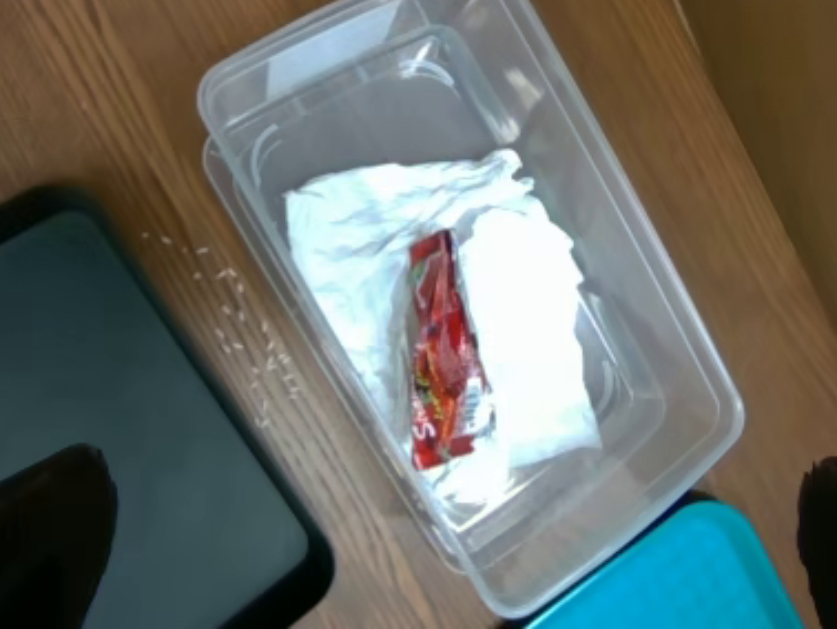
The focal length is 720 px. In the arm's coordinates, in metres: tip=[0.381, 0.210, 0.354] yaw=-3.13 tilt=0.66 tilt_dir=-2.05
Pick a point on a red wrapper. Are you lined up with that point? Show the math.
Red wrapper: pixel (450, 395)
Going straight down, the gripper lands at: (251, 351)
Error right in the image ≈ 0.107 m
Error up in the image ≈ -0.022 m
Image right, in the arm's axes = (cos(yaw), sin(yaw)) = (cos(-3.13), sin(-3.13)) = (-1.000, -0.012)
Image up, in the arm's axes = (-sin(yaw), cos(yaw)) = (0.012, -1.000)
Move = error right × image right + error up × image up = 0.107 × (-1.000, -0.012) + (-0.022) × (0.012, -1.000) = (-0.107, 0.021) m
Goal = tip + move = (0.381, 0.210) + (-0.107, 0.021) = (0.274, 0.231) m
Distance to move = √((-0.107)² + 0.021²) = 0.109 m
Lined up (within 0.02 m)? 0.109 ≥ 0.02, so no
